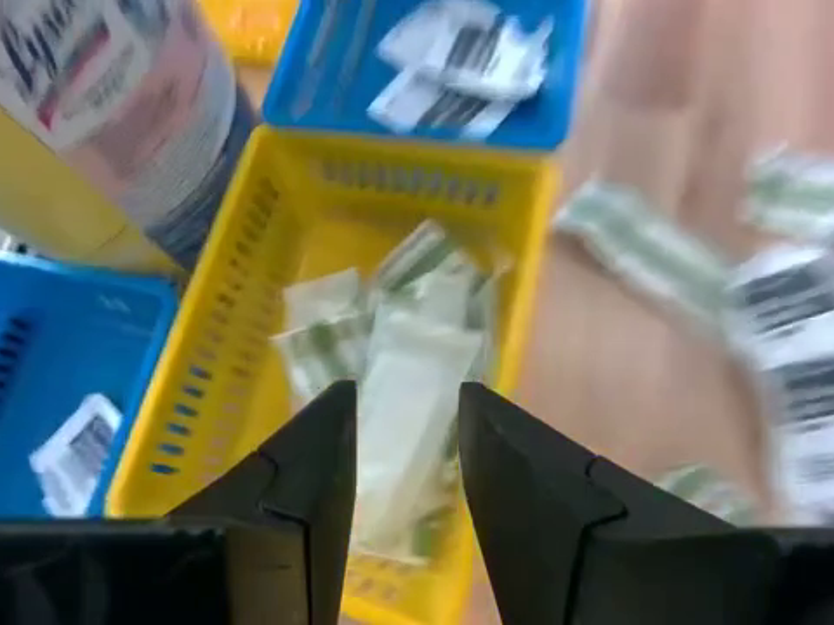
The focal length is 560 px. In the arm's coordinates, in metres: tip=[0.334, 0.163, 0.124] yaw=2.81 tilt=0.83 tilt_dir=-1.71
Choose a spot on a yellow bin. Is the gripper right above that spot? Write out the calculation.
Yellow bin: pixel (332, 193)
Going straight down, the gripper lands at: (456, 496)
Offset right in the picture ≈ -0.041 m
Offset up in the picture ≈ 0.118 m
Picture right, in the arm's axes = (cos(yaw), sin(yaw)) = (cos(2.81), sin(2.81)) = (-0.946, 0.326)
Picture up, in the arm's axes = (-sin(yaw), cos(yaw)) = (-0.326, -0.946)
Move = offset right × picture right + offset up × picture up = -0.041 × (-0.946, 0.326) + 0.118 × (-0.326, -0.946) = (0.000, -0.125) m
Target = tip + move = (0.334, 0.163) + (0.000, -0.125) = (0.334, 0.038) m
Length of the move = √(0.000² + (-0.125)²) = 0.125 m
Lined up (within 0.02 m)? 0.125 ≥ 0.02, so no
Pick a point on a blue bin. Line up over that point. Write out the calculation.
Blue bin: pixel (32, 332)
Going straight down, the gripper lands at: (456, 496)
Offset right in the picture ≈ -0.191 m
Offset up in the picture ≈ 0.078 m
Picture right, in the arm's axes = (cos(yaw), sin(yaw)) = (cos(2.81), sin(2.81)) = (-0.946, 0.326)
Picture up, in the arm's axes = (-sin(yaw), cos(yaw)) = (-0.326, -0.946)
Move = offset right × picture right + offset up × picture up = -0.191 × (-0.946, 0.326) + 0.078 × (-0.326, -0.946) = (0.155, -0.136) m
Target = tip + move = (0.334, 0.163) + (0.155, -0.136) = (0.489, 0.027) m
Length of the move = √(0.155² + (-0.136)²) = 0.206 m
Lined up before the move (within 0.02 m)? 0.206 ≥ 0.02, so no
